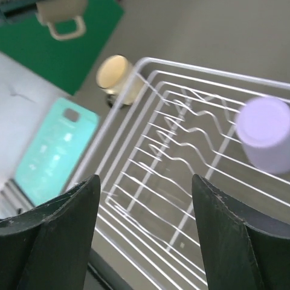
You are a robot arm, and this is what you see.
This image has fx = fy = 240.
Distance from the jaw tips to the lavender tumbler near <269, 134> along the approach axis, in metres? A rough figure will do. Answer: It's 0.09 metres.
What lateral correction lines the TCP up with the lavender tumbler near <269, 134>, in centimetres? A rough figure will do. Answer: Roughly 13 centimetres right for the lavender tumbler near <269, 134>.
